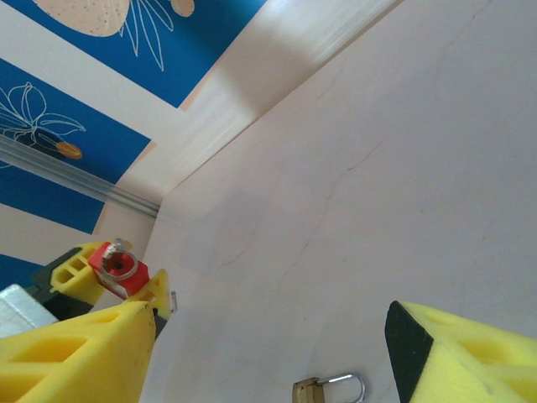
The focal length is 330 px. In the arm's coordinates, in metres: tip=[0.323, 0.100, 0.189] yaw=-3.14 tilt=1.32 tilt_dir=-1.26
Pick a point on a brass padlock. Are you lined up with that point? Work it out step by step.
Brass padlock: at (308, 390)
Going straight down, the gripper lands at: (516, 401)
Gap right in the image ≈ -0.143 m
Gap up in the image ≈ 0.023 m
Image right, in the arm's axes = (cos(yaw), sin(yaw)) = (cos(-3.14), sin(-3.14)) = (-1.000, -0.002)
Image up, in the arm's axes = (-sin(yaw), cos(yaw)) = (0.002, -1.000)
Move = gap right · image right + gap up · image up = -0.143 · (-1.000, -0.002) + 0.023 · (0.002, -1.000) = (0.143, -0.023) m
Goal = tip + move = (0.323, 0.100) + (0.143, -0.023) = (0.466, 0.077) m
Length of the move = √(0.143² + (-0.023)²) = 0.145 m
Lined up (within 0.02 m)? 0.145 ≥ 0.02, so no
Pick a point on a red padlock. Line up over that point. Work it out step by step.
Red padlock: at (120, 272)
Going straight down, the gripper lands at: (516, 401)
Gap right in the image ≈ -0.160 m
Gap up in the image ≈ 0.078 m
Image right, in the arm's axes = (cos(yaw), sin(yaw)) = (cos(-3.14), sin(-3.14)) = (-1.000, -0.002)
Image up, in the arm's axes = (-sin(yaw), cos(yaw)) = (0.002, -1.000)
Move = gap right · image right + gap up · image up = -0.160 · (-1.000, -0.002) + 0.078 · (0.002, -1.000) = (0.160, -0.078) m
Goal = tip + move = (0.323, 0.100) + (0.160, -0.078) = (0.483, 0.022) m
Length of the move = √(0.160² + (-0.078)²) = 0.178 m
Lined up before the move (within 0.02 m)? 0.178 ≥ 0.02, so no
